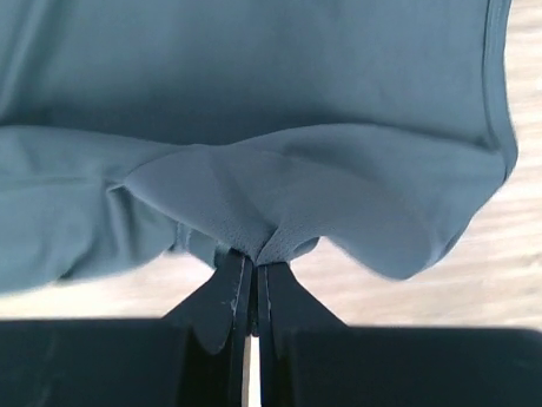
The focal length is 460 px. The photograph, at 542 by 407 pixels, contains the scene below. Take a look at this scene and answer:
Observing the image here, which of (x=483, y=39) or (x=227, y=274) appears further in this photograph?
(x=483, y=39)

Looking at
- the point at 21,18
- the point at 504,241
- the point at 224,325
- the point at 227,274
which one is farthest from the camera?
the point at 504,241

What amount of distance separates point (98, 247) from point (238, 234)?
0.175 metres

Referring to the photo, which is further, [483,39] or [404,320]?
[404,320]

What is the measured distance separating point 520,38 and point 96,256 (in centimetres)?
29.1

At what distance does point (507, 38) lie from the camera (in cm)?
27.0

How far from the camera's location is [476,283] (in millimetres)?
338

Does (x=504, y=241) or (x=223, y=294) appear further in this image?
(x=504, y=241)

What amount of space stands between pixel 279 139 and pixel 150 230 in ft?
0.330

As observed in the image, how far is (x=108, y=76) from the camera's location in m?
0.261

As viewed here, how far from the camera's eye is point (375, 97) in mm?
270

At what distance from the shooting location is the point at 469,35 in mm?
263

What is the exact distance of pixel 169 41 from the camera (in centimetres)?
25.6

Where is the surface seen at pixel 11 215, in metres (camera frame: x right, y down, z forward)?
(-0.157, 0.007, 0.274)

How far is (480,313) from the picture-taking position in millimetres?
348

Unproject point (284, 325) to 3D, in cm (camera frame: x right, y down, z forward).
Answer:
(0.2, 2.1, 7.9)

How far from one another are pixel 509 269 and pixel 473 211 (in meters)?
0.071

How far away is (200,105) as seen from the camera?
0.269 m

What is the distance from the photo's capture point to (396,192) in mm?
281

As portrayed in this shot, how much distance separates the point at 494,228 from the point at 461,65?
11.9 centimetres

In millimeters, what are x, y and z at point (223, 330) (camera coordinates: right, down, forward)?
(-8, 21, 75)

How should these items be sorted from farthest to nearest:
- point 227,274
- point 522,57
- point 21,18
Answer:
point 522,57 > point 21,18 > point 227,274

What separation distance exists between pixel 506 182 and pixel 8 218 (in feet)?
1.011
